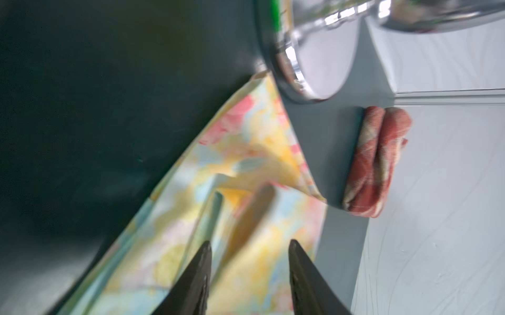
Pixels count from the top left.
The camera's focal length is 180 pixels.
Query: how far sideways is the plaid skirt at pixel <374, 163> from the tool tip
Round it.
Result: right: 22 centimetres
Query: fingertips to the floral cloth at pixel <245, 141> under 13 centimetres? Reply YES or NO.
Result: YES
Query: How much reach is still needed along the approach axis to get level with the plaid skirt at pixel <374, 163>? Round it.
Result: approx. 21 centimetres
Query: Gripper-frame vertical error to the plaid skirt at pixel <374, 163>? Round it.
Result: down: 7 centimetres
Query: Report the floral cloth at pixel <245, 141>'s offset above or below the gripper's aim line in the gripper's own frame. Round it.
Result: up: 4 centimetres
